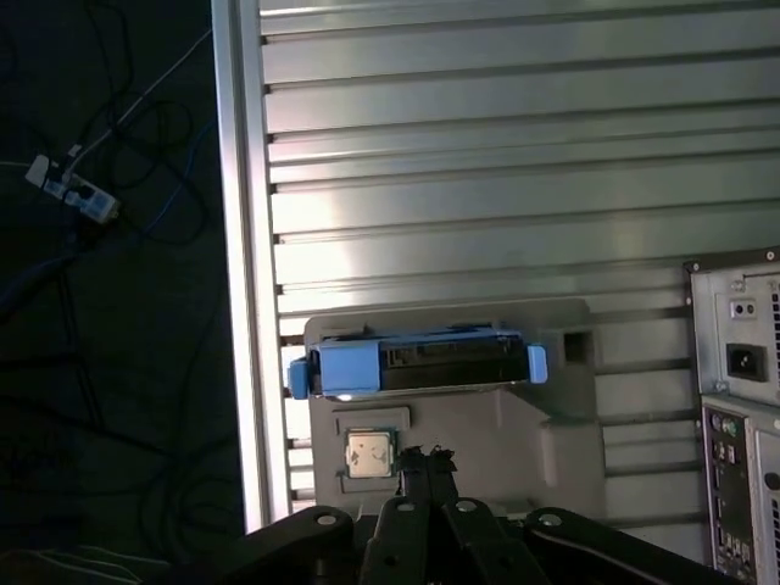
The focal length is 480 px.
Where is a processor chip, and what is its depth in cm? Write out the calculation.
Position in the image: (369, 447)
Edges: (369, 430), (369, 477)
Apparent span = 477 - 430 = 47 px
Physical span ≈ 3.4 cm
Distance from the camera = focal length * physical span / apparent span = 480 * 3.4 / 47 = 34.7 cm
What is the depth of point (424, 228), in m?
0.372
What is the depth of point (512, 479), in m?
0.361
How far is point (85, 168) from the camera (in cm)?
116.8
